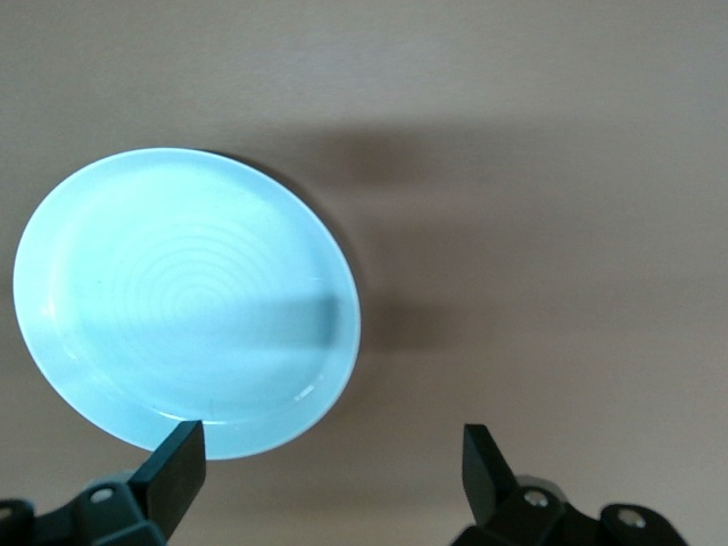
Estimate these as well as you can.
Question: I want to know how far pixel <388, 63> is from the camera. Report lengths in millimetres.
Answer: 217

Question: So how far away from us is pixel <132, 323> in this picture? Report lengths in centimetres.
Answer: 25.7

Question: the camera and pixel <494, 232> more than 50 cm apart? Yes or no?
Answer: No

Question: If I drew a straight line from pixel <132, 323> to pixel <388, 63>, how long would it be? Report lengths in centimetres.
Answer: 20.4

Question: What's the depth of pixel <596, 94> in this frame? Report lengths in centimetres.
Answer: 22.2

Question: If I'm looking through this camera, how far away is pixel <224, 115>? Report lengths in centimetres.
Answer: 22.4

